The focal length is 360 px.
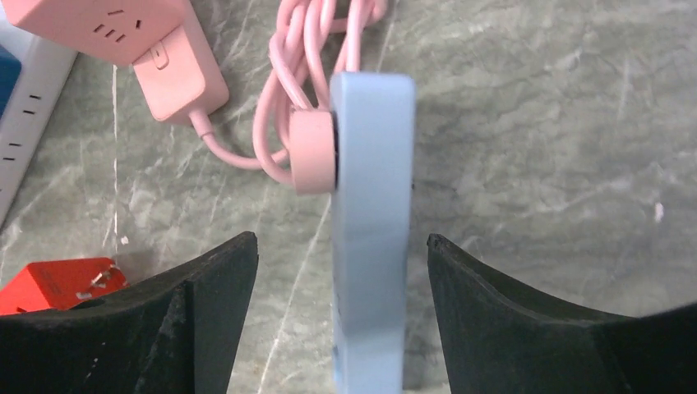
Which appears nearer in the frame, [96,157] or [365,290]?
[365,290]

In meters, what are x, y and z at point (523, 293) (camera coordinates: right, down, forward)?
(0.039, 0.023, 0.083)

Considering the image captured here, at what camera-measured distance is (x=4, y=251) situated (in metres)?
0.303

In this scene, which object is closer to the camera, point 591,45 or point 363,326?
point 363,326

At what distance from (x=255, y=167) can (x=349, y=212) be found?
107mm

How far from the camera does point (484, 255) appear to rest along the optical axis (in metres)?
0.190

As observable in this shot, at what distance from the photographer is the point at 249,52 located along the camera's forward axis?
23.2cm

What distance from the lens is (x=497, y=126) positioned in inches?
7.38

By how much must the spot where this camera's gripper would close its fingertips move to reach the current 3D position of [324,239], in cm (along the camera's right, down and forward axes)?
(-1.3, 0.8, 6.7)

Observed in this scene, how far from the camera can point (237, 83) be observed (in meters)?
0.234

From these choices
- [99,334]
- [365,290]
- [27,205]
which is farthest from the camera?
[27,205]

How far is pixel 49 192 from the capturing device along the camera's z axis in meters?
0.287

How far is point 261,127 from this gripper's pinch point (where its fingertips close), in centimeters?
7.7

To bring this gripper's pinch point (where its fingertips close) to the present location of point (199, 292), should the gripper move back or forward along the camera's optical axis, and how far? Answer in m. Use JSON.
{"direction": "back", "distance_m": 0.056}

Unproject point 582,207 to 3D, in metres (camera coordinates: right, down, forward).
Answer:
(0.113, 0.006, 0.176)

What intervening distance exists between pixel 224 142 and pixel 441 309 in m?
0.180

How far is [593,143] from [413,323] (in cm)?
13.2

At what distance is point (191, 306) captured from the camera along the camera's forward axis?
8.9cm

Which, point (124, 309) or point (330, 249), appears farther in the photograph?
point (330, 249)

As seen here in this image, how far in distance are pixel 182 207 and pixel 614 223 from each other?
258 mm

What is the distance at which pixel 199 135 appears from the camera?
226mm

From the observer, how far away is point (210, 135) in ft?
0.738

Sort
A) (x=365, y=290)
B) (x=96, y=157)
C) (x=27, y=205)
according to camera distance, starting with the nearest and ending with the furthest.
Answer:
(x=365, y=290) < (x=96, y=157) < (x=27, y=205)

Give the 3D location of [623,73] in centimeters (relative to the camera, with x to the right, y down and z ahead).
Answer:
(13.0, -5.9, 17.1)

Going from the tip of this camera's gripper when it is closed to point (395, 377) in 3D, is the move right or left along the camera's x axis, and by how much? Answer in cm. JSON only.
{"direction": "right", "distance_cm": 2.4}

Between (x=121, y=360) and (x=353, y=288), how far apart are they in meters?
0.091

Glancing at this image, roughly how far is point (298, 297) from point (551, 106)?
0.585ft
